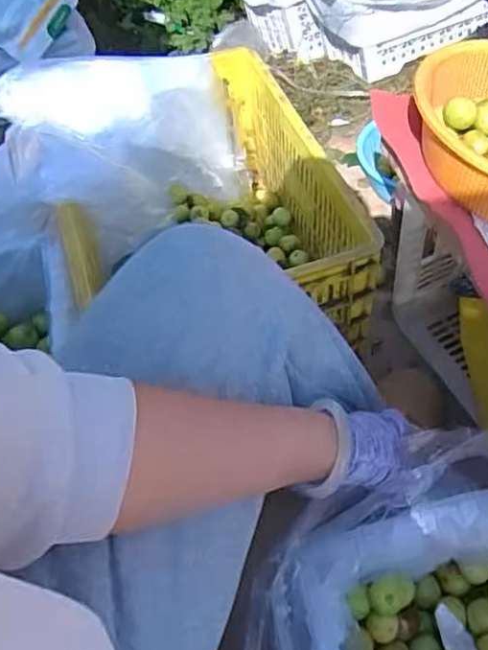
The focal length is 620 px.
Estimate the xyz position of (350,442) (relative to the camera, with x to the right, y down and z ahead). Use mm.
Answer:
(82, 86, 473)

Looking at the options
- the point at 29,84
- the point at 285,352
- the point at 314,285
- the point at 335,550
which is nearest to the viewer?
the point at 285,352

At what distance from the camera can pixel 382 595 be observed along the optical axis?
1.917 ft

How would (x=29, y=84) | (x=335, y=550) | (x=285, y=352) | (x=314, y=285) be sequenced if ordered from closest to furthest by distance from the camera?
(x=285, y=352), (x=335, y=550), (x=314, y=285), (x=29, y=84)

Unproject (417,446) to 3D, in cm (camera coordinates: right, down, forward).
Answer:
(16.4, 11.1, 57.9)

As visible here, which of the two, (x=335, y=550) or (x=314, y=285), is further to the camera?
(x=314, y=285)

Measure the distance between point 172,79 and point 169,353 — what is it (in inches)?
26.76

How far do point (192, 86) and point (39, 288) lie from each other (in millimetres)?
417

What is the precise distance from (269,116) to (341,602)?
75.4 centimetres

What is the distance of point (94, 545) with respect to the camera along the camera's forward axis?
410 millimetres

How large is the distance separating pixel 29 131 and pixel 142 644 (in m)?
0.702

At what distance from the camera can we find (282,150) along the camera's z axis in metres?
1.003

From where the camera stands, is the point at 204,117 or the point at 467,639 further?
the point at 204,117

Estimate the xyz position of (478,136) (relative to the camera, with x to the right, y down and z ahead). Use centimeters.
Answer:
(24.8, -19.9, 61.3)

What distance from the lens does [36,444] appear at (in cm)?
35.3

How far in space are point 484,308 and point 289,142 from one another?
41.9 cm

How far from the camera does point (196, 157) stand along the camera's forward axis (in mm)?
1053

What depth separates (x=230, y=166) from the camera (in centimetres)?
114.2

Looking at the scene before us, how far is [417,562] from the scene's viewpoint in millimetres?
591

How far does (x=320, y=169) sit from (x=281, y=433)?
1.694 ft

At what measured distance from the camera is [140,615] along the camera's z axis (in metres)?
0.422

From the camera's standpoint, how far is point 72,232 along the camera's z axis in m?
0.847
